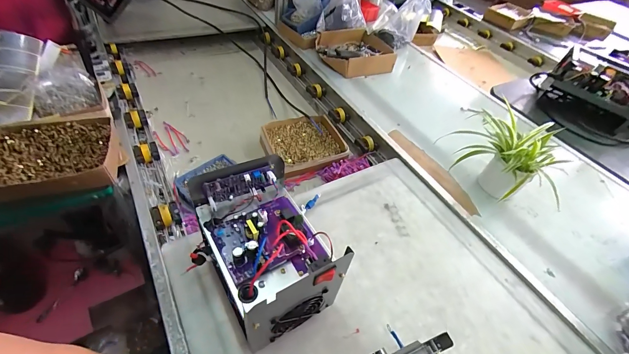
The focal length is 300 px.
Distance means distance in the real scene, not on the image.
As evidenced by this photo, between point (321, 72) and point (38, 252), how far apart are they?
3.338 feet

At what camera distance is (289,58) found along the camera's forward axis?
4.200ft

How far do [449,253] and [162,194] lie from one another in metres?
0.660

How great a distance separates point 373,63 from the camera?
1082mm

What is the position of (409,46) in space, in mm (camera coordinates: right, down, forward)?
(402, -554, 1292)

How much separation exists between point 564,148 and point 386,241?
2.245 feet

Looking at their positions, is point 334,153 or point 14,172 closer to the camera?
point 14,172

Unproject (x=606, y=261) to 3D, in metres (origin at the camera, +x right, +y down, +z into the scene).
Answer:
(0.637, 0.184, 0.663)

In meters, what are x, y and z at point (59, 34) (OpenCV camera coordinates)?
(-0.983, -0.549, 1.173)

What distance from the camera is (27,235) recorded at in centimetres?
75.8

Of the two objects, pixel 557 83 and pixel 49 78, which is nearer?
pixel 49 78

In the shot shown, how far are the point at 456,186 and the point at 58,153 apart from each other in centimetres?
92.2

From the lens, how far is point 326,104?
1.084 metres

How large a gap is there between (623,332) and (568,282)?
109 millimetres

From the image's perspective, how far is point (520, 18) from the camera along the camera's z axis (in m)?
1.572

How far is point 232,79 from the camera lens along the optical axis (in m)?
1.165

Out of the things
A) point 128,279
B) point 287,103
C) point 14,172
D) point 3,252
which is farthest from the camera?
point 287,103

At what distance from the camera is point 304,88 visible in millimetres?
1172

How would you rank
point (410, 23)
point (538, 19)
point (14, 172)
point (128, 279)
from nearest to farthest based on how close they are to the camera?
1. point (14, 172)
2. point (128, 279)
3. point (410, 23)
4. point (538, 19)

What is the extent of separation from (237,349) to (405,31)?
1308mm

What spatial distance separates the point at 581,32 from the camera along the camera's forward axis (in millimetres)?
1561

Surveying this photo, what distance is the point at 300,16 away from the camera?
1183 millimetres
